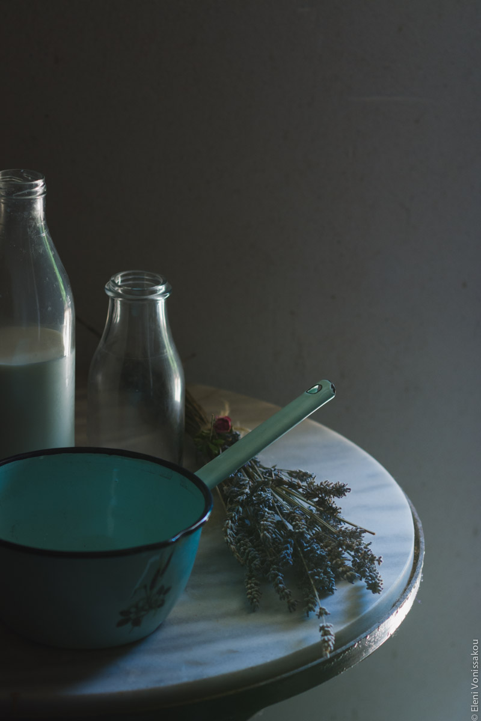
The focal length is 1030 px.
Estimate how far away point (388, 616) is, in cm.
75.6
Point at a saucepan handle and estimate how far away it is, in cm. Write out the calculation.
Location: (266, 434)
Edge pixels: (202, 480), (332, 385)
Span in the image = sqrt((332 - 202)^2 + (480 - 385)^2) = 161 px
Real span: about 12.1 cm
Depth = focal length * real span / span in the image = 1030 * 12.1 / 161 = 77.4 cm
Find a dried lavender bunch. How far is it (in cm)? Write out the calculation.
Location: (286, 529)
Edge pixels: (187, 407), (333, 641)
Span in the image = sqrt((333 - 187)^2 + (641 - 407)^2) = 276 px
Real span: about 21.1 cm
Depth = focal length * real span / span in the image = 1030 * 21.1 / 276 = 78.7 cm
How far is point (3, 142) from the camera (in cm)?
114.3
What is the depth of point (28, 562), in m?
0.65
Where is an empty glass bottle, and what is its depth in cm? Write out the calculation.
Location: (136, 371)
Edge pixels: (134, 270), (140, 452)
Span in the image = sqrt((140 - 134)^2 + (452 - 270)^2) = 182 px
Real span: about 15.5 cm
Depth = focal length * real span / span in the image = 1030 * 15.5 / 182 = 87.7 cm
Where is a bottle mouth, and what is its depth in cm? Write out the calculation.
Location: (137, 285)
Edge pixels: (105, 285), (170, 286)
Span in the image = sqrt((170 - 105)^2 + (286 - 285)^2) = 65 px
Real span: about 5.4 cm
Depth = focal length * real span / span in the image = 1030 * 5.4 / 65 = 85.6 cm
